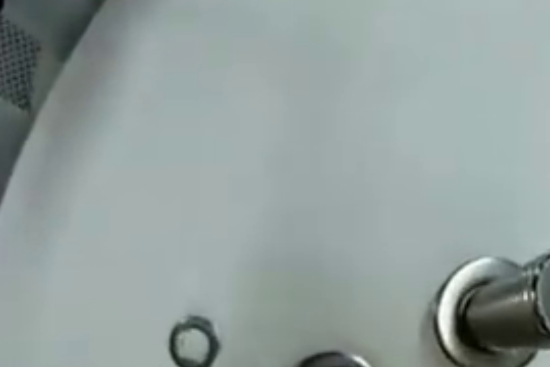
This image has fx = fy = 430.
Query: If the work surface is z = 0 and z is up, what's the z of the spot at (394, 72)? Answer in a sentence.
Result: It's 0.000 metres up.
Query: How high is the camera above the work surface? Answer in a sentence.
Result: It's 0.138 metres up.
